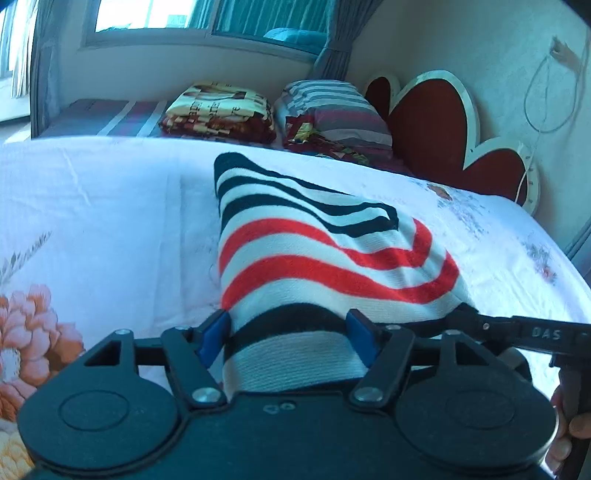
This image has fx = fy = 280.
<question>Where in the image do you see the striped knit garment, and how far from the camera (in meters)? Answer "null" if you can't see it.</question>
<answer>[313, 251], 0.177 m</answer>
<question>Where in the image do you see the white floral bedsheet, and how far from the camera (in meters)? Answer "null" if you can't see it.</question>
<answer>[103, 222], 0.223 m</answer>
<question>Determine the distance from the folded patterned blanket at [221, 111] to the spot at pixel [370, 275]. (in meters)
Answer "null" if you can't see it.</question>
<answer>~1.092 m</answer>
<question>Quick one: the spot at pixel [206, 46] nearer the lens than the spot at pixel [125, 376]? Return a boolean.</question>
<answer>False</answer>
